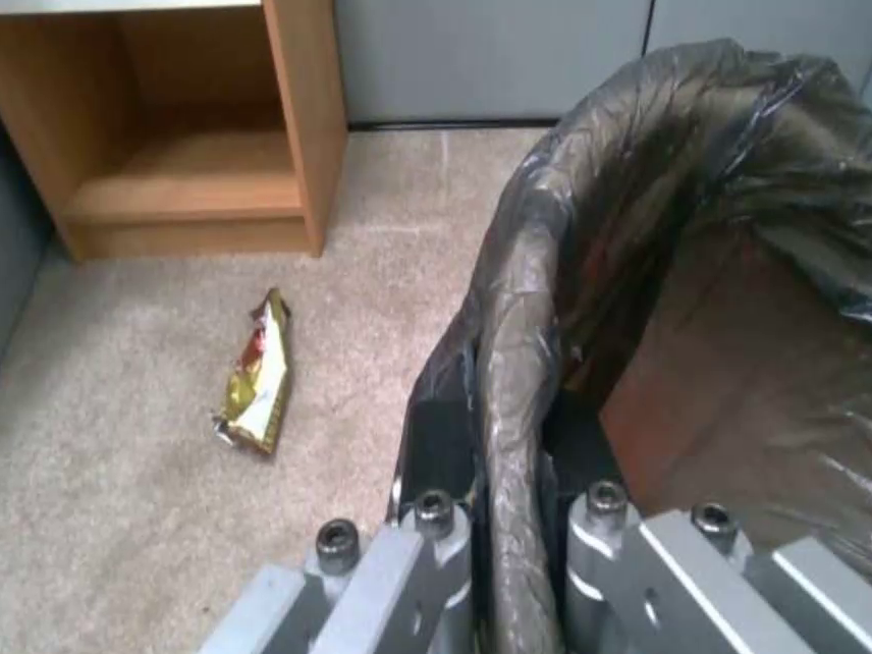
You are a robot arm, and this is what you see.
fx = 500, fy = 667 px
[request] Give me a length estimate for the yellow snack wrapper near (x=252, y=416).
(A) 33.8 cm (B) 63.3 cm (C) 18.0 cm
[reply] C
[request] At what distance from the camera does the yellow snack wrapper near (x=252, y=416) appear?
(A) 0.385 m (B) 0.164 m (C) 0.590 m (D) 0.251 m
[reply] C
